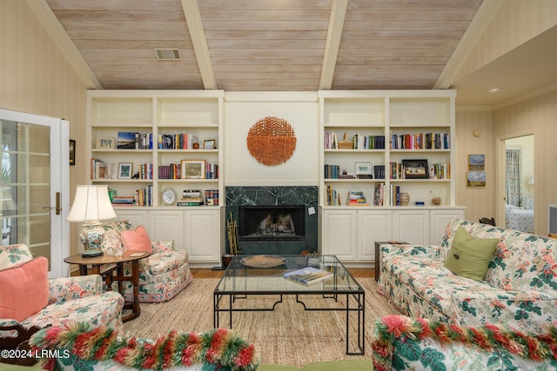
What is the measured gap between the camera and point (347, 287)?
238cm

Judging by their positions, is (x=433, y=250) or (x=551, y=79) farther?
(x=551, y=79)

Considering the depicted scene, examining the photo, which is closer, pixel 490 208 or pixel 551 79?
pixel 551 79

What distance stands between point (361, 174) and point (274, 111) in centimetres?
161

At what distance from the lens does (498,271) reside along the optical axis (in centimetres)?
244

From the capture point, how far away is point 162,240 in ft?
14.7

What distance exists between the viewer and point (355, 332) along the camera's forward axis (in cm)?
253

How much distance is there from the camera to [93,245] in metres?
2.84

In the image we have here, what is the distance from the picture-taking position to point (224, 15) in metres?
3.65

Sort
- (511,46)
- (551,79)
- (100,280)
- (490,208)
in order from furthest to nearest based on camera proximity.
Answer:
(490,208) > (551,79) > (511,46) > (100,280)

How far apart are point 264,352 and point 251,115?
341cm

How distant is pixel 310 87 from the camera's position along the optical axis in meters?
4.69

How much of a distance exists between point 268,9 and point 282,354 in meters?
3.45

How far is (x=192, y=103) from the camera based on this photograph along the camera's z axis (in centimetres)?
484

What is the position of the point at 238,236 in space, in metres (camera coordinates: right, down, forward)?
(-0.60, 0.76, 4.71)

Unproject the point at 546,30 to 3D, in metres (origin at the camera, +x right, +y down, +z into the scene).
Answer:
(2.42, -1.40, 2.89)

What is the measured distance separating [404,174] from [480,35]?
1.93m

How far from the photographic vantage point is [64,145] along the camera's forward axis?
3604 mm

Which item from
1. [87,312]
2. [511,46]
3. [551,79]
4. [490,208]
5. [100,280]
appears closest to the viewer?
[87,312]

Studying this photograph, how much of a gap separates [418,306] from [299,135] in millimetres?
2979

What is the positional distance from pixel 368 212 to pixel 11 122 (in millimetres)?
4258

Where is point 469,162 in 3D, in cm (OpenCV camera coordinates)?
(343, -42, 575)

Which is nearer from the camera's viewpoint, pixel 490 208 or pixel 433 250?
pixel 433 250
